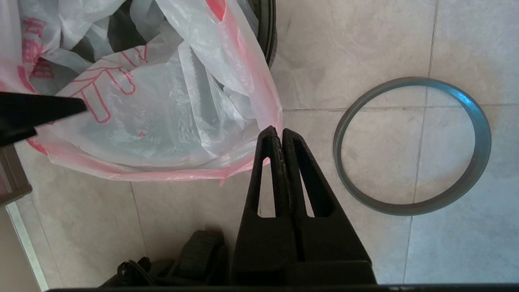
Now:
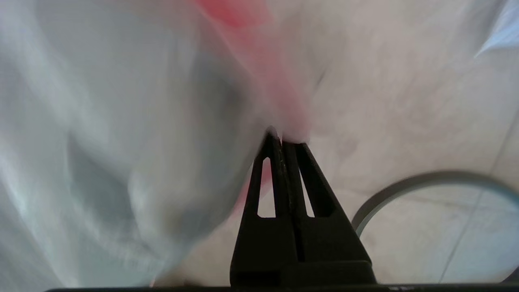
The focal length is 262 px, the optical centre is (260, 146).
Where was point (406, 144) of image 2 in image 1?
[361, 63]
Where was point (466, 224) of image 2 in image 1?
[422, 123]
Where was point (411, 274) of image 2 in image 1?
[391, 181]
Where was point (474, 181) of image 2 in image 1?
[417, 83]
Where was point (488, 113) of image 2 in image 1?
[414, 27]
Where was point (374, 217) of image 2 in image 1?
[350, 132]
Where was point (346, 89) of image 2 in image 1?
[309, 27]
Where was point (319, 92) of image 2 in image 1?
[290, 33]
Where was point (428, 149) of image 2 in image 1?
[378, 64]
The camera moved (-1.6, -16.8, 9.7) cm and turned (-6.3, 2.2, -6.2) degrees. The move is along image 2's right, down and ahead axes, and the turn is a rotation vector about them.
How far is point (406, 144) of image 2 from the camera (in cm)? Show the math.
Same point in image 1: (361, 63)
Lens distortion: small
Without the rotation = (361, 63) rotated by (6.3, -2.2, 6.2) degrees = (363, 43)
Disparity in y = 43 - 144 = -101 px
Pixels from centre = 43 - 146 = -103 px
Depth = (focal length * move down - pixels from centre * move ahead) / disparity = (262 * (-16.8) - (-103) * 9.7) / (-101) = (-4401.6 - (-999.1)) / (-101) = -3402.5 / (-101) = 33.7 cm
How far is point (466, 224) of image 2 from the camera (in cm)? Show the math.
Same point in image 1: (422, 123)
Lens distortion: small
Without the rotation = (422, 123) rotated by (6.3, -2.2, 6.2) degrees = (413, 112)
Disparity in y = 112 - 224 = -112 px
Pixels from centre = 112 - 146 = -34 px
Depth = (focal length * move down - pixels from centre * move ahead) / disparity = (262 * (-16.8) - (-34) * 9.7) / (-112) = (-4401.6 - (-329.8)) / (-112) = -4071.8 / (-112) = 36.4 cm
